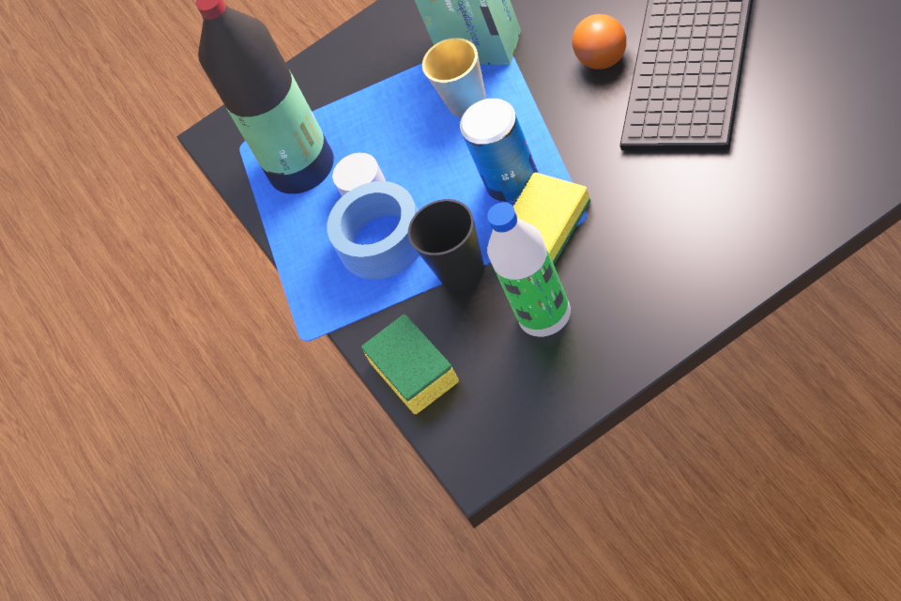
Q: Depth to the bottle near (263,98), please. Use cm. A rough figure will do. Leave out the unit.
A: 219
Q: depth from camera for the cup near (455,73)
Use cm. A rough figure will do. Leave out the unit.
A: 233
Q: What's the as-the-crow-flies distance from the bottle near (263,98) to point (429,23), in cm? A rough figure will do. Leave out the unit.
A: 26
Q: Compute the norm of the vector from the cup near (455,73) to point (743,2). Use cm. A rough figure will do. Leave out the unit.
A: 36
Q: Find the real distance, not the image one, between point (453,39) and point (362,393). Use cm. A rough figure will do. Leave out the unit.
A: 90
